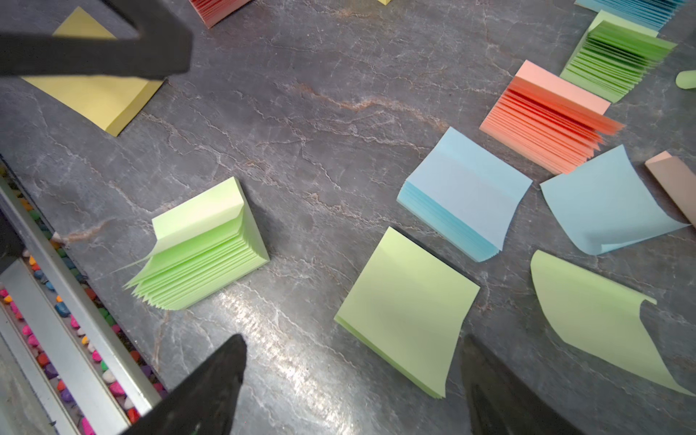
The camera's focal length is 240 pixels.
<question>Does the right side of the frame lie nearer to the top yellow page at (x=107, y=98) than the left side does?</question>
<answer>no</answer>
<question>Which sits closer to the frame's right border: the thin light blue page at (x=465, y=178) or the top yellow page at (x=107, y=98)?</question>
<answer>the thin light blue page</answer>
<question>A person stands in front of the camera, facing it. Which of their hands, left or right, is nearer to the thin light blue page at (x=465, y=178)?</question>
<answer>left</answer>
